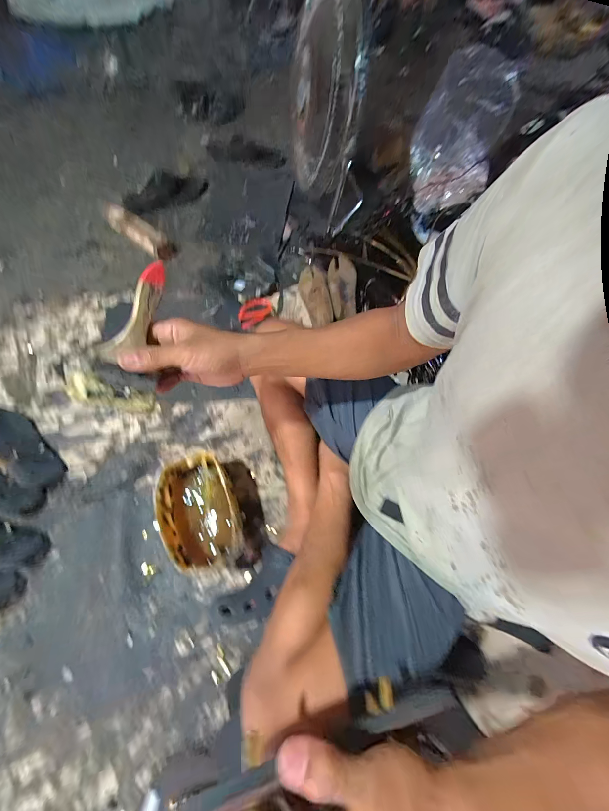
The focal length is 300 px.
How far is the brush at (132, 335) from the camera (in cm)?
32.0
